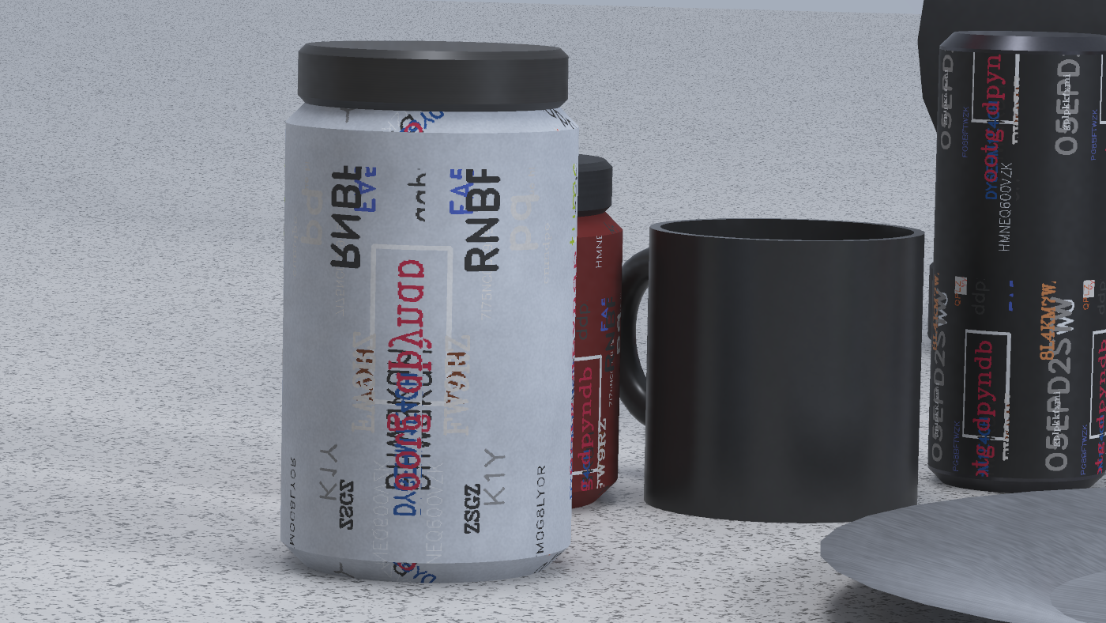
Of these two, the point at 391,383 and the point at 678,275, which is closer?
the point at 391,383

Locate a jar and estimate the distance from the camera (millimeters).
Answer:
[429,311], 1060 millimeters

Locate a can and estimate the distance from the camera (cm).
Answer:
(1019, 262), 124.1 cm

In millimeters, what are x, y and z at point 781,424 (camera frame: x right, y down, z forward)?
(64, 31, 1183)

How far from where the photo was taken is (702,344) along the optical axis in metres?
1.189

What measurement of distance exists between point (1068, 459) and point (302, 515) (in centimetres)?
27.3

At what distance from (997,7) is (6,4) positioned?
4054 mm

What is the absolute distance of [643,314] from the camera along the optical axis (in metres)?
1.748

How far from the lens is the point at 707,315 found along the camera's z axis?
3.895 feet

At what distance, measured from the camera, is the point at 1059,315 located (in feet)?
4.080

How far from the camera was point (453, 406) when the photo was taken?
106.3cm

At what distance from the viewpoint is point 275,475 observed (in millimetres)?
1260

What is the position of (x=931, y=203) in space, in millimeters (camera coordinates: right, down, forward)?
(212, -60, 2385)

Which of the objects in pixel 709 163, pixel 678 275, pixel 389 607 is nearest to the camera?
pixel 389 607

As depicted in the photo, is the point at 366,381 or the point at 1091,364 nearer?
the point at 366,381

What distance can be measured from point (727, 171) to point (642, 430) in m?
1.243

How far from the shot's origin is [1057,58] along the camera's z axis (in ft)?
4.053

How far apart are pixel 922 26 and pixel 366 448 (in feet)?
1.985

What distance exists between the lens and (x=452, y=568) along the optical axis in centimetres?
107.0
